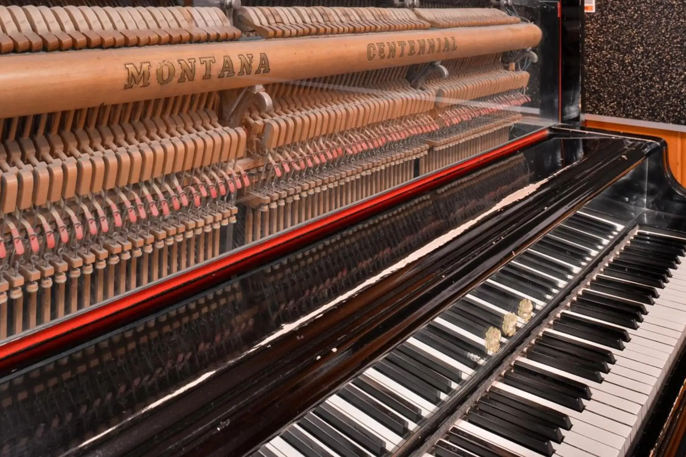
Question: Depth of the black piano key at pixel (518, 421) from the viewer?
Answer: 83.5 centimeters.

